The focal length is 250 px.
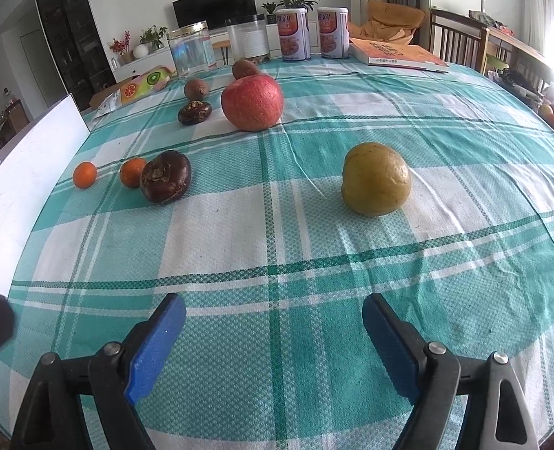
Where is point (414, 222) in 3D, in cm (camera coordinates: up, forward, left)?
(0.2, 15.7, -9.6)

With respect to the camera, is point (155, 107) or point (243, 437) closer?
point (243, 437)

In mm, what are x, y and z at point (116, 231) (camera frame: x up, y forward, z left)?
(-6, 188, 140)

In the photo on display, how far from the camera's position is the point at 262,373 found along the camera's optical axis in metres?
0.110

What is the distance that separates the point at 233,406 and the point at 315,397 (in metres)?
0.040

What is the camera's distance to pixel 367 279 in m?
0.136

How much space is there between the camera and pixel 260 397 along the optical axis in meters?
0.101

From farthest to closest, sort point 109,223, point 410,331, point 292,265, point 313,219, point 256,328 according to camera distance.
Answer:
point 109,223 → point 313,219 → point 292,265 → point 256,328 → point 410,331

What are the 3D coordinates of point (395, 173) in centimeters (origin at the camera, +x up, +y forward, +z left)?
(3.1, 13.7, -7.1)

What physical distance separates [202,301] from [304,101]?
269mm

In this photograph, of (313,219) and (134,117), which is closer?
(313,219)

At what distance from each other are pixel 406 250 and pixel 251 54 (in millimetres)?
485

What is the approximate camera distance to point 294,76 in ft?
1.217

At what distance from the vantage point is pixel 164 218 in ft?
0.622

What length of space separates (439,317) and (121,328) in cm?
19.4

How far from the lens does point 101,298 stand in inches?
5.83

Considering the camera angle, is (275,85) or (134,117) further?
(134,117)

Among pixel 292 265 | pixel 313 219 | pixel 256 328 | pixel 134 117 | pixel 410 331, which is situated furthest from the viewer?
pixel 134 117

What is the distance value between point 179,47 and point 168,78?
0.240ft

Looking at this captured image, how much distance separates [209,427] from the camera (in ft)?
0.300

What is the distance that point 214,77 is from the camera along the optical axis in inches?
16.67

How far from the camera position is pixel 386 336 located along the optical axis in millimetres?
82

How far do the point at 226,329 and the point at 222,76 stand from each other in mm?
462
